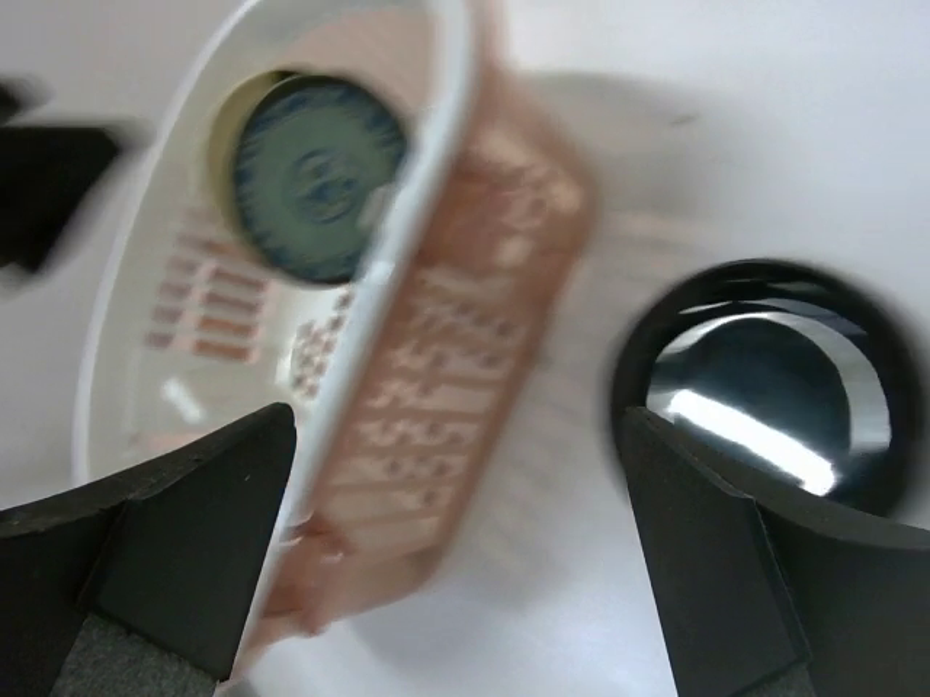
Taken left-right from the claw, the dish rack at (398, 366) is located 3.1 cm left.
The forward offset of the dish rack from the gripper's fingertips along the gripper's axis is 8.2 cm.
